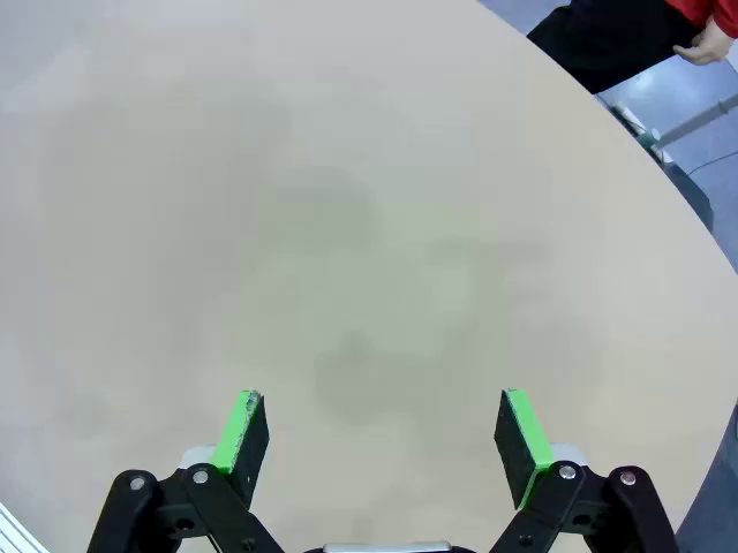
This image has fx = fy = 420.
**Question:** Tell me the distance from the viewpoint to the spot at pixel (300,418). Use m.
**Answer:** 0.249 m

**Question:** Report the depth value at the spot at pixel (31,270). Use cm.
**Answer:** 22.7 cm

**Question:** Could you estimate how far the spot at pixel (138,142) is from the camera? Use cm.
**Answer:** 25.0 cm

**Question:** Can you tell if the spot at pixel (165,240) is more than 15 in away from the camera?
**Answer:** no

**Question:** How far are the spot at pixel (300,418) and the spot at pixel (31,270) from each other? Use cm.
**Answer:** 22.0 cm

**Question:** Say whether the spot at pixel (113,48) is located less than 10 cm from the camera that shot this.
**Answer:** no

